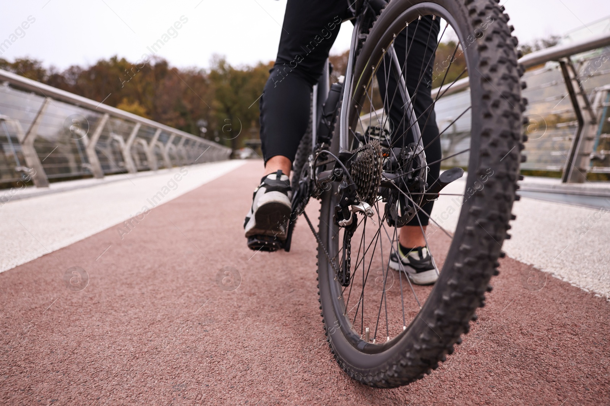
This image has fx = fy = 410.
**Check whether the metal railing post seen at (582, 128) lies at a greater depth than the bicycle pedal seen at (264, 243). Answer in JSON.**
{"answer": true}

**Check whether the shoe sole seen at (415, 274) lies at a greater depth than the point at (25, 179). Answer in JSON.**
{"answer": false}

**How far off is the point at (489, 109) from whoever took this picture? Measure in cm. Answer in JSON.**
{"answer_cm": 58.0}

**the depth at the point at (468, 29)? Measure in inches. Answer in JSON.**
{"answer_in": 24.3}

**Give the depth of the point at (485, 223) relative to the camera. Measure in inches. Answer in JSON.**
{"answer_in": 22.2}

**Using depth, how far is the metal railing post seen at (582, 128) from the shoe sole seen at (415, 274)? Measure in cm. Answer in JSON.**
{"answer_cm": 261.8}

